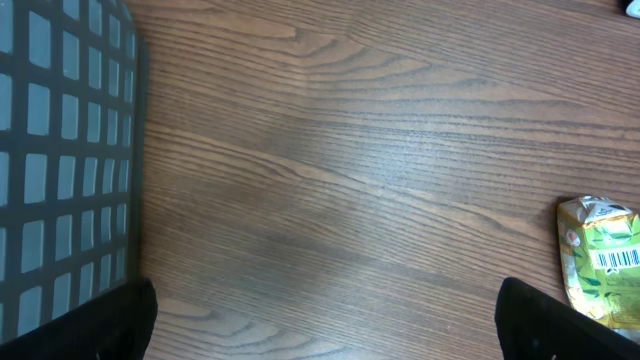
1. Is the packet at a distance of less than 0.1 metres from the tips of the gripper fingers?
No.
